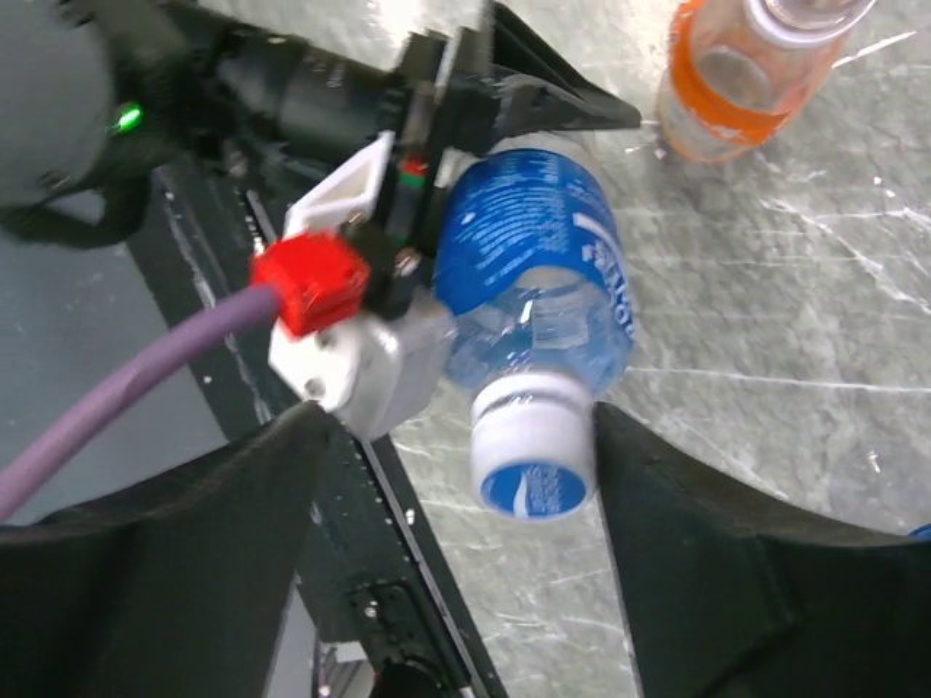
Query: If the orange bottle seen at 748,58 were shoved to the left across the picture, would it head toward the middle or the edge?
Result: the middle
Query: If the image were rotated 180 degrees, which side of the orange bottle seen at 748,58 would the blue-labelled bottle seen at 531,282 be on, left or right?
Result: right
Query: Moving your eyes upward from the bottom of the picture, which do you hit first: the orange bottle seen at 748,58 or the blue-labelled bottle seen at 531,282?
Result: the blue-labelled bottle
